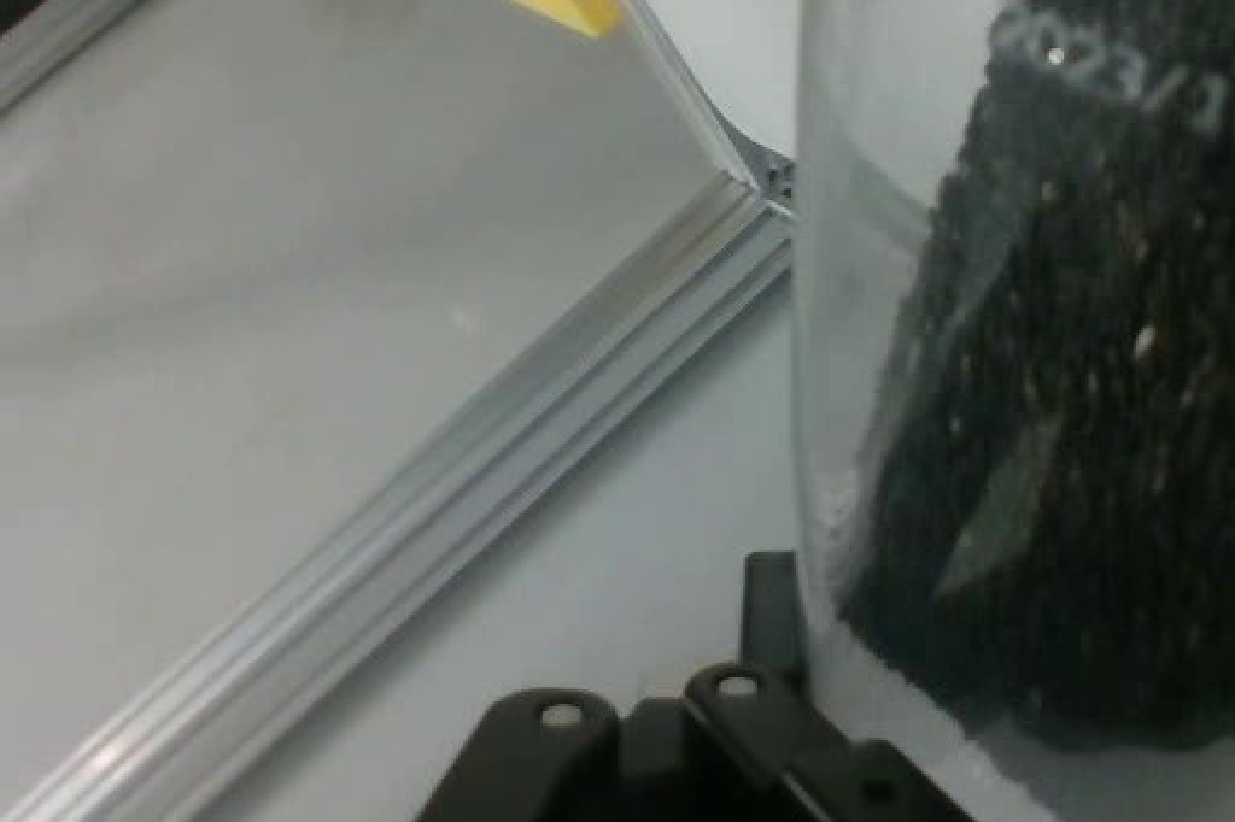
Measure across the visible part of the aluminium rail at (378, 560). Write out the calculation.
Real size ≈ 6.8 cm
Endpoints: (343, 522), (419, 605)
Apparent size = √((419 - 343)² + (605 - 522)²) = 113 px
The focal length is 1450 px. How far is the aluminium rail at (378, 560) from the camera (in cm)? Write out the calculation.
Depth = focal length × real size / apparent size = 1450 × 6.8 / 113 = 87.3 cm
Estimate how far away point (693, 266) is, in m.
0.935
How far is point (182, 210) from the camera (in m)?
1.270
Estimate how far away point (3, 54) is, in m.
1.486
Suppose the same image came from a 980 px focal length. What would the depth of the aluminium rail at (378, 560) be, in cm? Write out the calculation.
Depth = focal length × real size / apparent size = 980 × 6.8 / 113 = 59.0 cm
